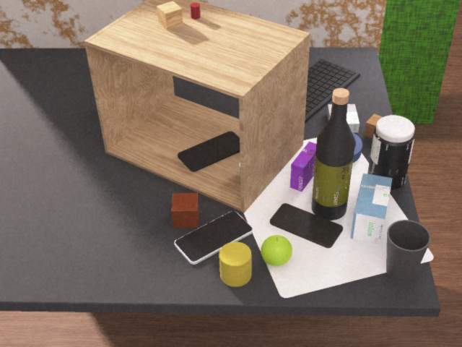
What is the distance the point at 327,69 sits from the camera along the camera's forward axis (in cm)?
181.4

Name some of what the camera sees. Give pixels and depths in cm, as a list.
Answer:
- box (371, 208): 132.8 cm
- phone (213, 237): 137.0 cm

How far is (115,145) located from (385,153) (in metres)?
0.637

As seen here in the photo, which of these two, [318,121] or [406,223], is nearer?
[406,223]

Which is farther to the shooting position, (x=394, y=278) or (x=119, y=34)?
(x=119, y=34)

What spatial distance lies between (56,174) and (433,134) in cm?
206.8

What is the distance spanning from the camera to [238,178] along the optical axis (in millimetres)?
1505

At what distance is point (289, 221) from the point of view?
139.9 centimetres

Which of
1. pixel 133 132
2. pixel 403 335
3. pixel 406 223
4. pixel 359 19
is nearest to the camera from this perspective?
pixel 406 223

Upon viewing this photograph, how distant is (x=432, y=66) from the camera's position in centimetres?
294.6

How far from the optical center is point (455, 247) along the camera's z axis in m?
2.575

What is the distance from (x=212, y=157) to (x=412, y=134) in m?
0.454

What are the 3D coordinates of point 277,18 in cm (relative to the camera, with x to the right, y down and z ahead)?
(13.1, -43.7, 187.5)

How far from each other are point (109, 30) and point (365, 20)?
79.0 cm

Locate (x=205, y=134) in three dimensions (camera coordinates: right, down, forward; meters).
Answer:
(-0.063, -0.096, 1.628)

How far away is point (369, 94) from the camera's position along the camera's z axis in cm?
175.1

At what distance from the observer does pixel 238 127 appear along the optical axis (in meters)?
1.644

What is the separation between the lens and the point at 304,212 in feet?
4.654
